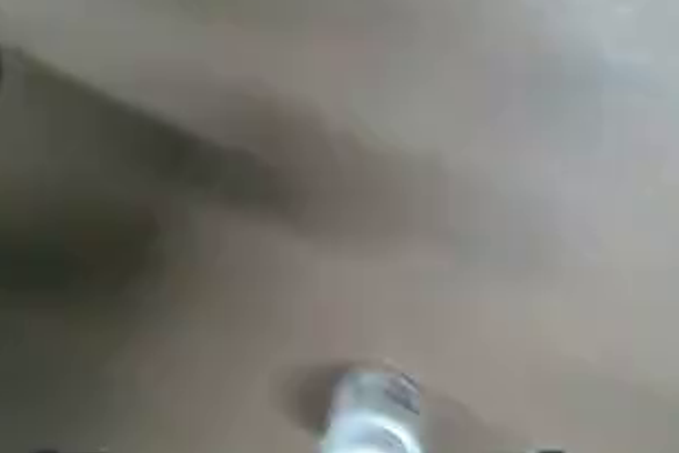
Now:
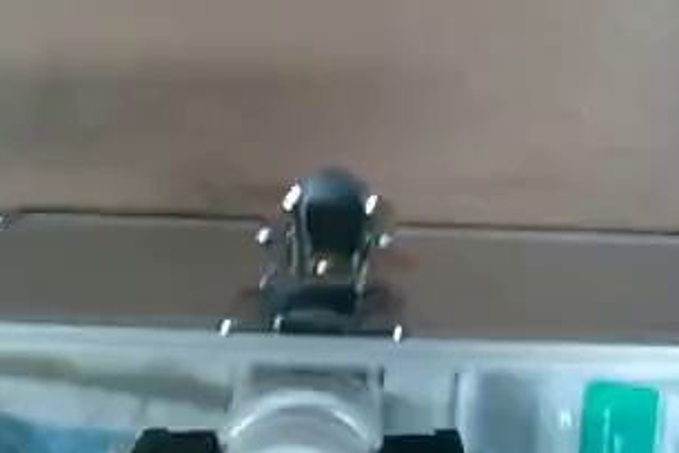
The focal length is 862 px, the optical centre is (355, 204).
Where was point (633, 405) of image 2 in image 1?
out of view
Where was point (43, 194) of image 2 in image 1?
out of view
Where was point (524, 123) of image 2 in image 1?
out of view
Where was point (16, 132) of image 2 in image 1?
out of view
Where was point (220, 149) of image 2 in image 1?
out of view
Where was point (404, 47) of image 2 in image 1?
out of view
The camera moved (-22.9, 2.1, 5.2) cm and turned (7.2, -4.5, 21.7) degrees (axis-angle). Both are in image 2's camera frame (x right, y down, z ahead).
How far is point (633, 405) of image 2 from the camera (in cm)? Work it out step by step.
Match in image 1: out of view, so can't triangulate
Depth by eye ≈ 16.4 cm
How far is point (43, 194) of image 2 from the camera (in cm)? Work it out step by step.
Match in image 1: out of view, so can't triangulate
Depth by eye ≈ 27.7 cm
